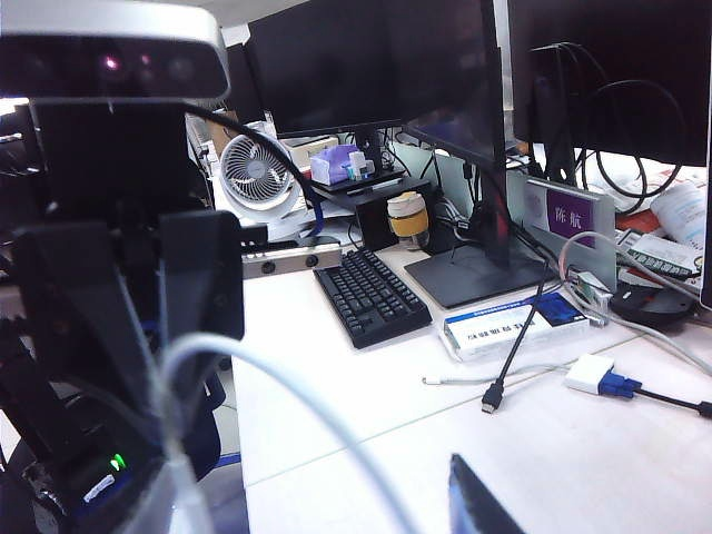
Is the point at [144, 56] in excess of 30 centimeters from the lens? nope
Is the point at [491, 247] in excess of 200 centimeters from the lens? nope
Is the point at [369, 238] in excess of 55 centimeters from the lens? yep
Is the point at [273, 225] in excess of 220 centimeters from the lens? nope
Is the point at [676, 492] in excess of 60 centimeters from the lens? nope
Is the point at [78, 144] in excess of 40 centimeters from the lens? nope
